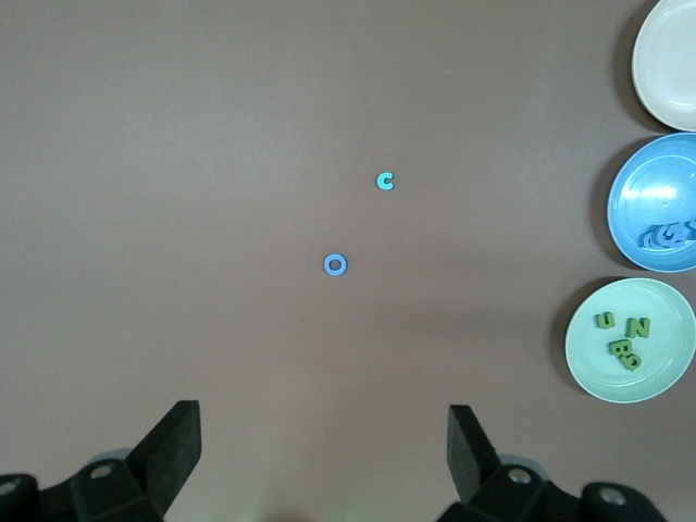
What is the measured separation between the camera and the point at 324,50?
58.7 cm

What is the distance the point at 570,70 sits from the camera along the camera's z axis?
0.590m

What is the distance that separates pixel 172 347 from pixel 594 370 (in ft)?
2.178

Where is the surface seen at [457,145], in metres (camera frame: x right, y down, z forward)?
(0.153, -0.174, 0.608)

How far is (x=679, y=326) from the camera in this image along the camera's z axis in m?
0.638

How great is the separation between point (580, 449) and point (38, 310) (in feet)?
2.936

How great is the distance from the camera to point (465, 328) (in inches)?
25.75

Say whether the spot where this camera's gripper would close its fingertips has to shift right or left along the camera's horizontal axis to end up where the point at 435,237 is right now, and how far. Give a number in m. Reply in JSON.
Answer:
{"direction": "right", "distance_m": 0.136}

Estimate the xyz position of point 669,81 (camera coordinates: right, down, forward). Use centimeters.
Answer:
(44.5, -25.9, 58.6)

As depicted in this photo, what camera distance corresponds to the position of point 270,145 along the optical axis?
608 mm

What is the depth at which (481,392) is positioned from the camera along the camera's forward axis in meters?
0.671

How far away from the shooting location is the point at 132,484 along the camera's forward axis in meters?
0.100

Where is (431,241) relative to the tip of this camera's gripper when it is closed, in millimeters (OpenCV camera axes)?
(130, -98, 467)

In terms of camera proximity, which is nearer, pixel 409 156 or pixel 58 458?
pixel 409 156

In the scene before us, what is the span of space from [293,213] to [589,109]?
454 mm

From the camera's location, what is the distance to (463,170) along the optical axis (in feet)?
2.013

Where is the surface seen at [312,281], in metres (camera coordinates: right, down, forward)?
(-0.059, 0.023, 0.642)

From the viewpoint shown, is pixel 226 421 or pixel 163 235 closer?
pixel 163 235

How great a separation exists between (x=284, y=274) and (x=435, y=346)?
259mm

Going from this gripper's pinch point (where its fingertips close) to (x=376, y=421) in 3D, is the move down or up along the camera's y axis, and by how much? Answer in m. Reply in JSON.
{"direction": "down", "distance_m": 0.189}

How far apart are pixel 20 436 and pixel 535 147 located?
3.052ft

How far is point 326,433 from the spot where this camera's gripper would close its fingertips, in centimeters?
56.1

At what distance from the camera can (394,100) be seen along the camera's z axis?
0.598 metres

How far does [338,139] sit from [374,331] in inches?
11.49
